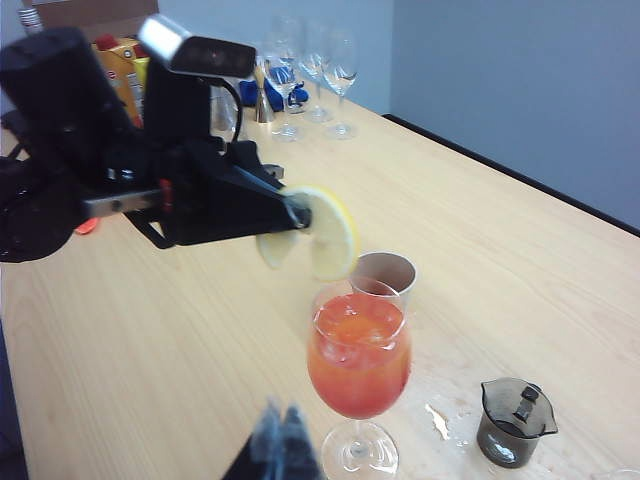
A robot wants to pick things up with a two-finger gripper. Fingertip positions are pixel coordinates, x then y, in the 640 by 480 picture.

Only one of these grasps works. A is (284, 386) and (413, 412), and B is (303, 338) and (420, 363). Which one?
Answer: B

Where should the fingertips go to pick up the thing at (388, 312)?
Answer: [[298, 350], [422, 353]]

